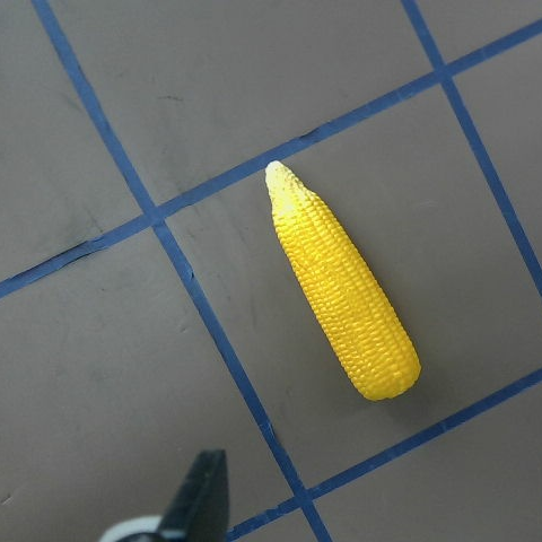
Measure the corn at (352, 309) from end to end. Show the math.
Real size ≈ 18.2 cm
Endpoints: (270, 162), (399, 393)
Size in pixels = sqrt((399 - 270)^2 + (393 - 162)^2) = 265 px
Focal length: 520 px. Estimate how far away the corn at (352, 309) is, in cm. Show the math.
Depth = focal length * real size / size in pixels = 520 * 18.2 / 265 = 35.7 cm
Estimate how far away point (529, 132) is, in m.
0.40
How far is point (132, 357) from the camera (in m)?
0.39
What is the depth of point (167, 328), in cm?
38.6
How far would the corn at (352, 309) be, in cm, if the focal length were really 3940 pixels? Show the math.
Depth = focal length * real size / size in pixels = 3940 * 18.2 / 265 = 270.6 cm
